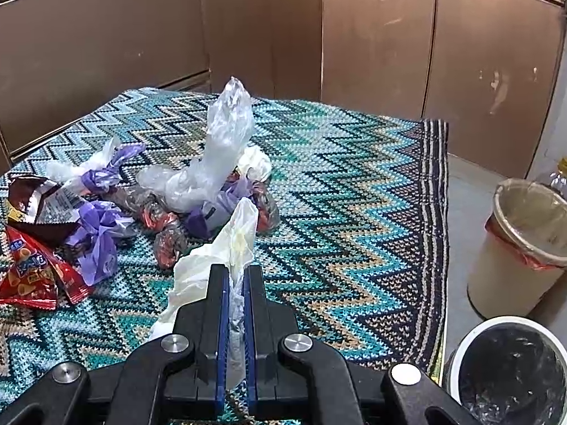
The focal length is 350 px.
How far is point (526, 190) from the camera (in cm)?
63.7
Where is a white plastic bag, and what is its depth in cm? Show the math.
Location: (184, 188)
Edges: (161, 199), (251, 109)
Size in the image = √((251 - 161)² + (199 - 109)²) = 127 px
Real size ≈ 12.1 cm
Depth = focal length · real size / size in the image = 350 · 12.1 / 127 = 33.3 cm
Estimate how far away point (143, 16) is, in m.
0.72
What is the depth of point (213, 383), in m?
0.07
